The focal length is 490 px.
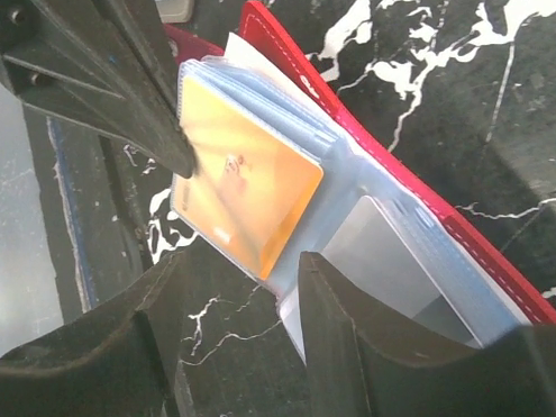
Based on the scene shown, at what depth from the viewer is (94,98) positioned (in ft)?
0.600

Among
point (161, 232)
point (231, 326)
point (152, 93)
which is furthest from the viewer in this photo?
point (161, 232)

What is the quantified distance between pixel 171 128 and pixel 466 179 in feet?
0.336

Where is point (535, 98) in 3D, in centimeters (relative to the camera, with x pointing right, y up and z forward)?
(7.7, 3.3, 15.1)

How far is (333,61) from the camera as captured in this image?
202 millimetres

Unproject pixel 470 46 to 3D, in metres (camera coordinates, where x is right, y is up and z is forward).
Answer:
(0.063, 0.054, 0.164)

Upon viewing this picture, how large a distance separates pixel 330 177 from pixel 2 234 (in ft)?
1.619

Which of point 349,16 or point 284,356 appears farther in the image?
point 284,356

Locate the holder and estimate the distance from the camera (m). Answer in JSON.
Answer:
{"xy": [445, 228], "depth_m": 0.131}

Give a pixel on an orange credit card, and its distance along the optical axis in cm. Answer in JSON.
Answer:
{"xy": [248, 178], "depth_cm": 16.3}

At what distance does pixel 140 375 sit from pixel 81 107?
0.450 ft

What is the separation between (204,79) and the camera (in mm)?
149

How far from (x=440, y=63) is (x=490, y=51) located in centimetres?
1.7

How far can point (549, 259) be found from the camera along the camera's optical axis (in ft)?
0.491

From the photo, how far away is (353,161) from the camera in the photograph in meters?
0.142

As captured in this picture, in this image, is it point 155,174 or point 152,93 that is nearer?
point 152,93

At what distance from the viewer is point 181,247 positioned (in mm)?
281

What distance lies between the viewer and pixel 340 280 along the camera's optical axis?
0.115m

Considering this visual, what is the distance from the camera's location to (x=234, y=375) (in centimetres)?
25.2
